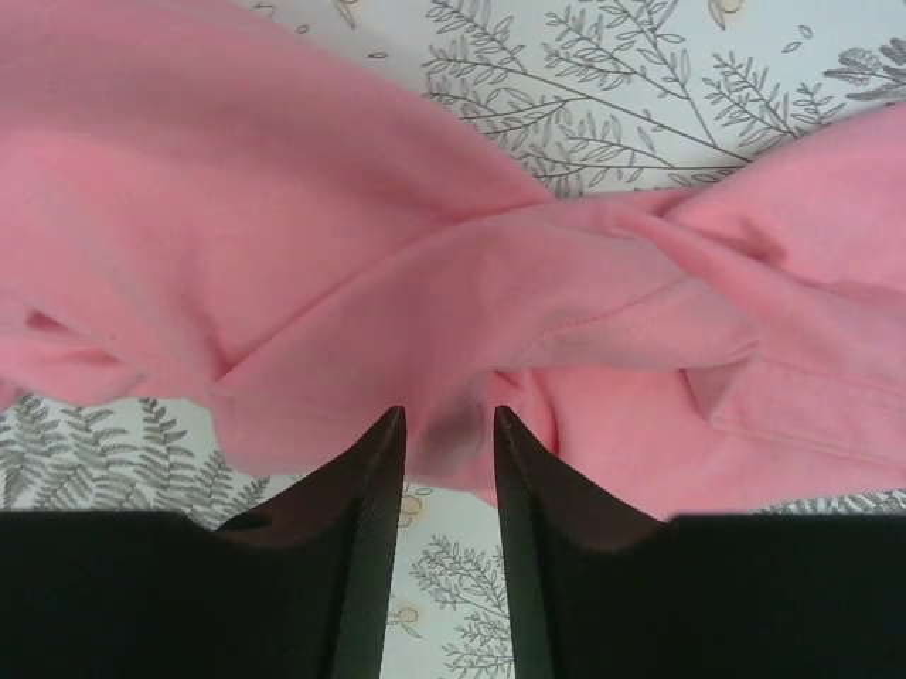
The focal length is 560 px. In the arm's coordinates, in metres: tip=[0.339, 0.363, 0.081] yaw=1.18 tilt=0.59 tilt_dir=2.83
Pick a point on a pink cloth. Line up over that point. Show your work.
Pink cloth: pixel (252, 232)
Where the gripper would land: (449, 412)
Error right in the picture ≈ -0.058 m
Error up in the picture ≈ 0.046 m
Picture right, in the arm's axes = (cos(yaw), sin(yaw)) = (cos(1.18), sin(1.18)) = (0.381, 0.925)
Picture up, in the arm's axes = (-sin(yaw), cos(yaw)) = (-0.925, 0.381)
Move = error right × picture right + error up × picture up = -0.058 × (0.381, 0.925) + 0.046 × (-0.925, 0.381) = (-0.065, -0.036) m
Goal = tip + move = (0.339, 0.363) + (-0.065, -0.036) = (0.274, 0.327) m
Distance to move = √((-0.065)² + (-0.036)²) = 0.074 m
Lined up before the move (within 0.02 m)? 0.074 ≥ 0.02, so no
